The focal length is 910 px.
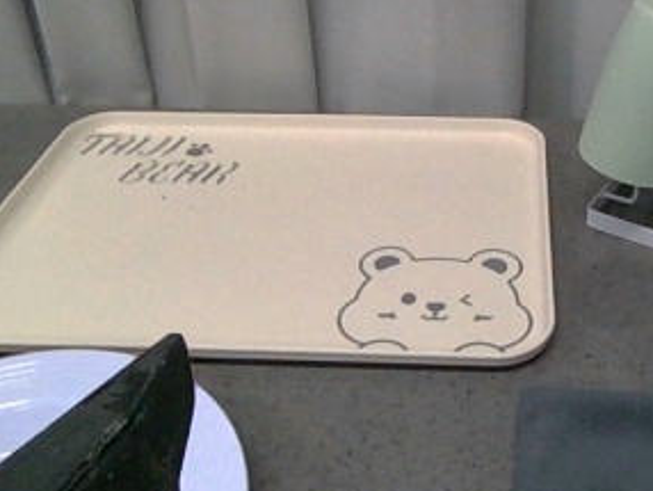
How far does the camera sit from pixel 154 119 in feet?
2.617

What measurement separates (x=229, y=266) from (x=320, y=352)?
0.114m

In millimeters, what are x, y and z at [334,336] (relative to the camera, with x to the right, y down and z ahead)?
(6, 54, 556)

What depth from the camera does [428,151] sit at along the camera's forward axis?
0.724 metres

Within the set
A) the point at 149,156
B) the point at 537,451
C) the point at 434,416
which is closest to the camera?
the point at 537,451

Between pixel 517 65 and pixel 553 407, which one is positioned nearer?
pixel 553 407

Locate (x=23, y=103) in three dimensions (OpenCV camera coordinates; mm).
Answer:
(-264, -127, 843)

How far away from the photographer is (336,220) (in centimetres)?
65.7

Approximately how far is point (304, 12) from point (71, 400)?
14.77 inches

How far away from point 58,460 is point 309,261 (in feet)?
1.754

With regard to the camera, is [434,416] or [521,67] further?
[521,67]

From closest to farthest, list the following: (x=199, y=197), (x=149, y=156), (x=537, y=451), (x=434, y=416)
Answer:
(x=537, y=451), (x=434, y=416), (x=199, y=197), (x=149, y=156)

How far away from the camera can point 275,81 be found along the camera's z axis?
77.4 centimetres

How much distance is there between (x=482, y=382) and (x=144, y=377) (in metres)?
0.435

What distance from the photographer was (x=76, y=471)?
0.083 metres

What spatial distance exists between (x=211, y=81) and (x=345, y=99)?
114 millimetres

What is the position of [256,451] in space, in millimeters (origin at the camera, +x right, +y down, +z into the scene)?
(-34, 104, 491)

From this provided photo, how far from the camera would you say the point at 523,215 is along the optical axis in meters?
0.640

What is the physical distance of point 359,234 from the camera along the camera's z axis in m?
0.641

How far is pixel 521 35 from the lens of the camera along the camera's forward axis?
719 millimetres

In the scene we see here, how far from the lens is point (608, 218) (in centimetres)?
61.8

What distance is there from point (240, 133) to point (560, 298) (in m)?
0.325

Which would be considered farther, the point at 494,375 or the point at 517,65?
the point at 517,65
